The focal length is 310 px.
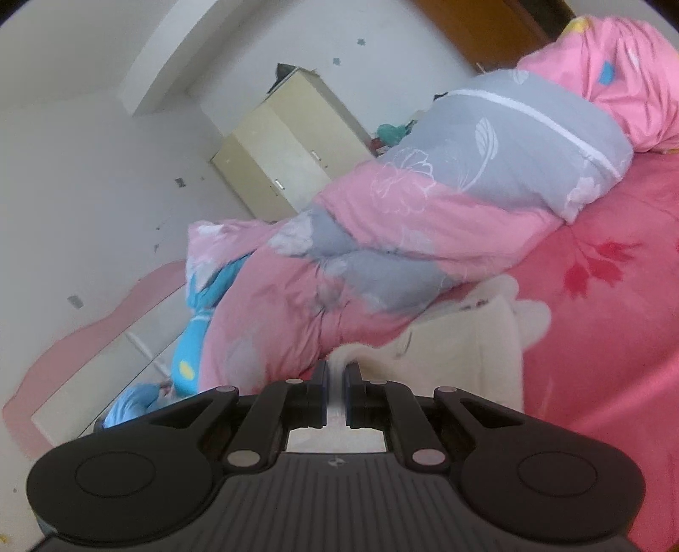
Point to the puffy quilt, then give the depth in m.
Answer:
[382,238], 0.509 m

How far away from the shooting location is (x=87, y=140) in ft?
4.58

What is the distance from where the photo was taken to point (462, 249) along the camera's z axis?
44.1 cm

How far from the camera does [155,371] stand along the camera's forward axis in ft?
4.02

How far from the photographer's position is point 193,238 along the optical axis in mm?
939

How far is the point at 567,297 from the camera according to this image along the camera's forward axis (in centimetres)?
30.7

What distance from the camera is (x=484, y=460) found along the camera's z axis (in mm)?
53

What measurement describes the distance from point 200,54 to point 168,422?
288.1cm

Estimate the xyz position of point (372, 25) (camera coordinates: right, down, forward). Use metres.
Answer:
(0.256, -1.932, 1.718)

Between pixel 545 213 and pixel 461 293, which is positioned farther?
pixel 461 293

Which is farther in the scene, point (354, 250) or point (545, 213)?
point (354, 250)

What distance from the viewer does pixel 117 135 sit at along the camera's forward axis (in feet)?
5.28

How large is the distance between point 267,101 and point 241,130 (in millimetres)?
295

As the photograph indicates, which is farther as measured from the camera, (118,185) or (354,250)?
(118,185)

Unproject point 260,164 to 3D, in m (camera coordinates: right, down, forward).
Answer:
(-0.546, -0.918, 2.128)

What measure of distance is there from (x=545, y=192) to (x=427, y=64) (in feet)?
6.73

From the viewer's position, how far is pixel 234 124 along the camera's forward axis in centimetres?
239.3

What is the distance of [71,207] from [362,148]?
5.908 ft
